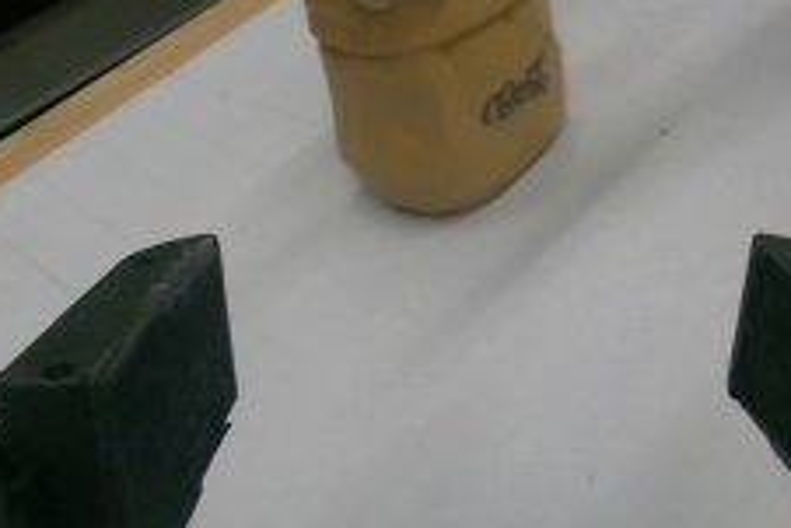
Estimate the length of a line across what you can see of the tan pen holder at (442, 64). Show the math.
Real size: about 7.7 cm
Edge pixels: (332, 92), (559, 51)
Apparent size = sqrt((559 - 332)^2 + (92 - 51)^2) = 231 px
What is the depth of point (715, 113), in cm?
26.3
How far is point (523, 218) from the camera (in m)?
0.251
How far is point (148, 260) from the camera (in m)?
0.102
